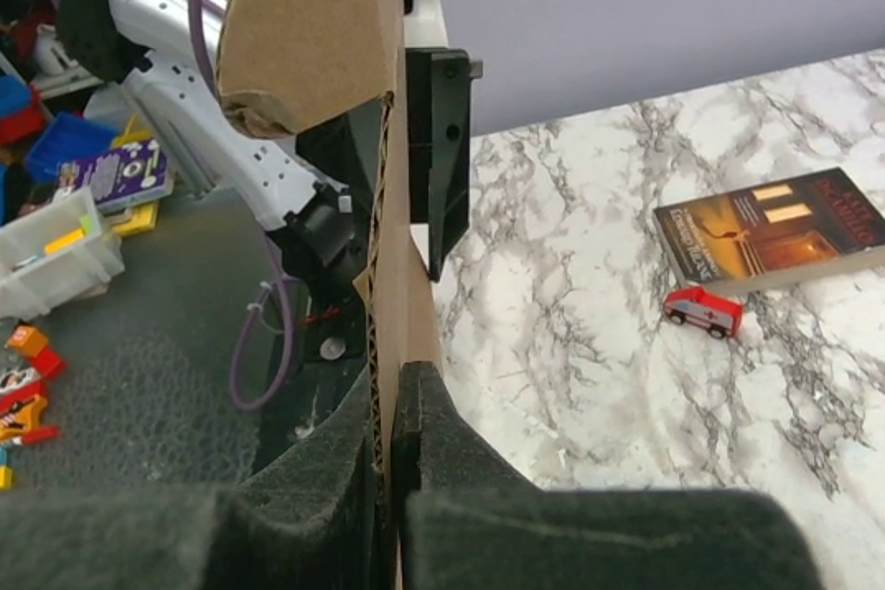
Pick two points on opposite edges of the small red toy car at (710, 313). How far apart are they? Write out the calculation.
Physical span: about 6.8 cm
Edge pixels: (666, 297), (738, 324)
Span in pixels = sqrt((738 - 666)^2 + (324 - 297)^2) = 77 px
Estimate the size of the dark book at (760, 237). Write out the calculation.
Physical span: about 19.9 cm
Edge pixels: (671, 257), (879, 212)
Span in pixels = sqrt((879 - 671)^2 + (257 - 212)^2) = 213 px
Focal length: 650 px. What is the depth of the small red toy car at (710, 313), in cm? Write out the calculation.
Distance = focal length * physical span / span in pixels = 650 * 6.8 / 77 = 57.4 cm
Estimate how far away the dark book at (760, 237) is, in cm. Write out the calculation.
Distance = focal length * physical span / span in pixels = 650 * 19.9 / 213 = 60.7 cm
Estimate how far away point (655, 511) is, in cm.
3.3
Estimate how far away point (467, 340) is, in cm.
68.6
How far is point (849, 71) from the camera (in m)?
0.789
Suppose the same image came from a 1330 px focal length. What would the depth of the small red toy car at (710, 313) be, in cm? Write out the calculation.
Distance = focal length * physical span / span in pixels = 1330 * 6.8 / 77 = 117.5 cm
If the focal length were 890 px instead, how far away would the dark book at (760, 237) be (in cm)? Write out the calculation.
Distance = focal length * physical span / span in pixels = 890 * 19.9 / 213 = 83.2 cm
